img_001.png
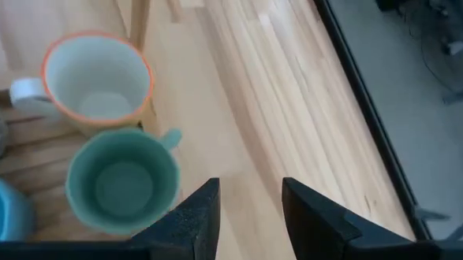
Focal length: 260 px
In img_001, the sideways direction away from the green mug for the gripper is right.
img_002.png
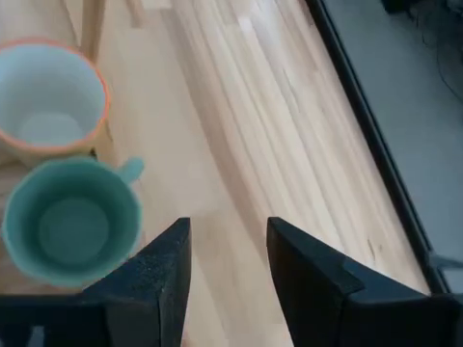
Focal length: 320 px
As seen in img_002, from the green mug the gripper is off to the right.
